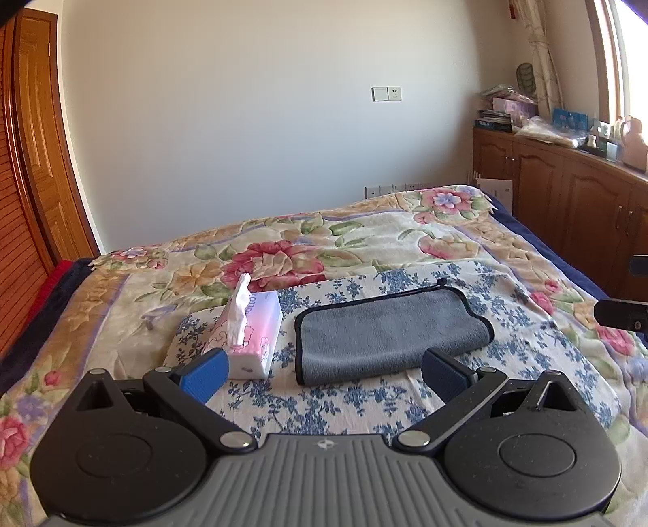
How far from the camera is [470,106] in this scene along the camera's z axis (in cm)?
146.1

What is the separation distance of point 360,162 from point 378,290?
123.2 cm

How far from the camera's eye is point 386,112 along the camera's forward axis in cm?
145.4

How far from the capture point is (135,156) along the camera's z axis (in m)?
1.33

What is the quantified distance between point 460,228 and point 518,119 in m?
1.04

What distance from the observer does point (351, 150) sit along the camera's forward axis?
5.073 feet

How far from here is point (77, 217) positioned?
128.4cm

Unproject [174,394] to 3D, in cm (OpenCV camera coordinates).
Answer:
(-4.5, 3.4, 7.7)

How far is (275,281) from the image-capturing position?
66.0 cm

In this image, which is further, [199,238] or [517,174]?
[517,174]

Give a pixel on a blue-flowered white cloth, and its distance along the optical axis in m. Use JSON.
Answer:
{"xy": [344, 405], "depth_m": 0.350}

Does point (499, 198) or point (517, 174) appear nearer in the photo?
point (517, 174)

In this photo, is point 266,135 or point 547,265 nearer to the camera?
point 547,265

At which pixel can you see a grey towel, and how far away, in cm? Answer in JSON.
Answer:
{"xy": [385, 335], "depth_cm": 44.3}

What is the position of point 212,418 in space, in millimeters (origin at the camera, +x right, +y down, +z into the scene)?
(-29, 35, 68)

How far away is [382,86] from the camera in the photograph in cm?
137.6

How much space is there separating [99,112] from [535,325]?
6.695ft

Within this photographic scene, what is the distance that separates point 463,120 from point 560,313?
5.005 ft

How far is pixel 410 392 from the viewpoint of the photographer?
35.5cm

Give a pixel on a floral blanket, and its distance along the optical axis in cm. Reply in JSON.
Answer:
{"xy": [324, 243], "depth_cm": 80.1}
